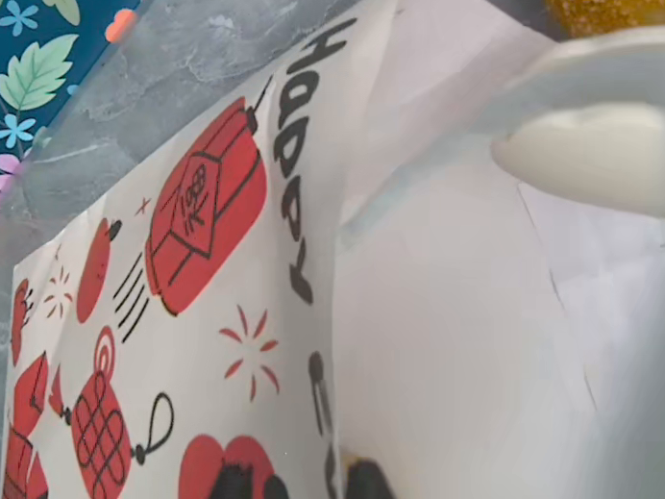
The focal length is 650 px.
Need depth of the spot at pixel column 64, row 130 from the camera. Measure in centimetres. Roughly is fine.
51cm.
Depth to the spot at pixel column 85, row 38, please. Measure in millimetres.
508mm.
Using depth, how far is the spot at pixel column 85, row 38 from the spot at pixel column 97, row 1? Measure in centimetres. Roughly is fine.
3cm.
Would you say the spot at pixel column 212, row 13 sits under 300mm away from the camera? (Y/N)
N.
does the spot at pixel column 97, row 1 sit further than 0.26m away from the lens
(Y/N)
Y.
